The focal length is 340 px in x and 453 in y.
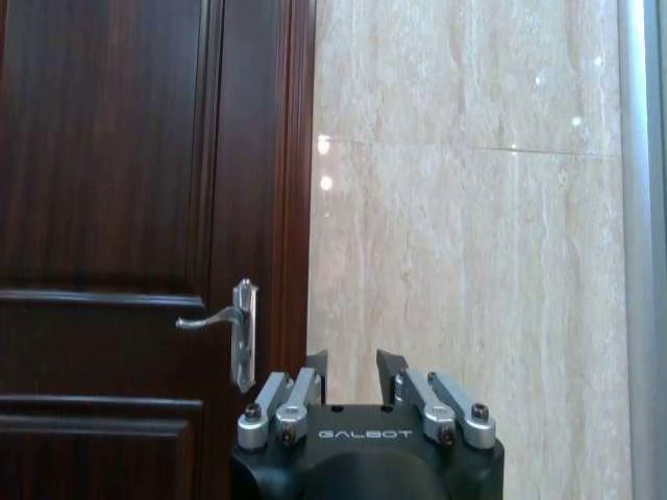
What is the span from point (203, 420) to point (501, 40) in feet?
2.30

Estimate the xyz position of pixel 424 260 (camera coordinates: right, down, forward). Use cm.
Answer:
(13.5, 0.6, 52.1)

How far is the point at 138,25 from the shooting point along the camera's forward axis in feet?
2.10

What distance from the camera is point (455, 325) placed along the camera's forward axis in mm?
514

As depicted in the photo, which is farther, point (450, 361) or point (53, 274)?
point (53, 274)

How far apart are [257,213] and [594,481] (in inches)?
24.68

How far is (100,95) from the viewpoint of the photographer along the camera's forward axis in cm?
62.9

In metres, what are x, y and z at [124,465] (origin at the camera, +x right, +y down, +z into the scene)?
(-0.368, 0.273, 0.578)

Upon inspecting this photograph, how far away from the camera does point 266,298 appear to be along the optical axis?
59.2 cm

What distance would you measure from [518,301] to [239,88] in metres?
0.56

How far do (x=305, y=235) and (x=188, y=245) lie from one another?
252mm

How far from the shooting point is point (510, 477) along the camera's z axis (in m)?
0.50

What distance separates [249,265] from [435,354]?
33.6cm

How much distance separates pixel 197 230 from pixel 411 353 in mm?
407

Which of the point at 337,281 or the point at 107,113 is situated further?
the point at 107,113

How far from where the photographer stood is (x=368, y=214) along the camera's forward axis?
20.65 inches

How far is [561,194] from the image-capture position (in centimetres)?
53.7

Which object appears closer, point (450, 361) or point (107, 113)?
point (450, 361)

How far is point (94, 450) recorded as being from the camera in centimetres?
57.9

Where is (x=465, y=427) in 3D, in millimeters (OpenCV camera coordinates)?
(48, 49, 126)

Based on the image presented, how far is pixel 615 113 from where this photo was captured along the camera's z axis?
551 millimetres
